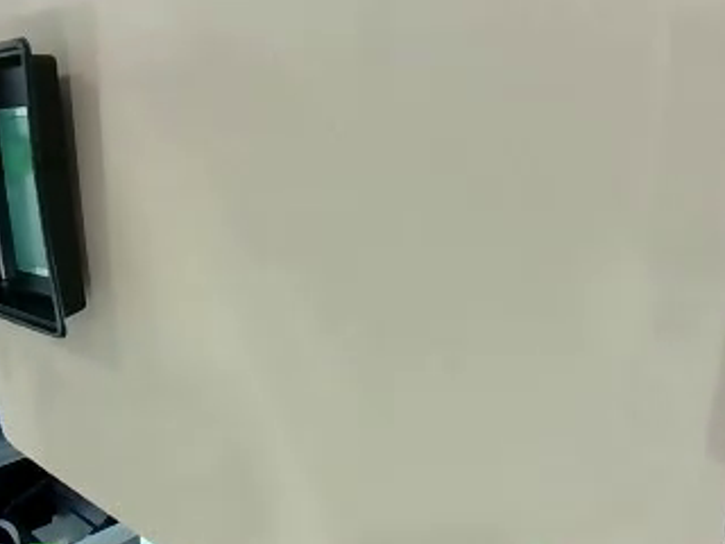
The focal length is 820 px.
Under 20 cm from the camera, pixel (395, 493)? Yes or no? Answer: no
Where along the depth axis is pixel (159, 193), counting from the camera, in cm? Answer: approximately 44.8 cm
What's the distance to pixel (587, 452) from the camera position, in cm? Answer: approximately 30.4 cm
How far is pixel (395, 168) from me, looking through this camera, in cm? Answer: approximately 34.0 cm
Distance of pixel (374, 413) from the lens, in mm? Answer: approximately 375 mm
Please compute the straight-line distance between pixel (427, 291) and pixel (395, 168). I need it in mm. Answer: approximately 53 mm
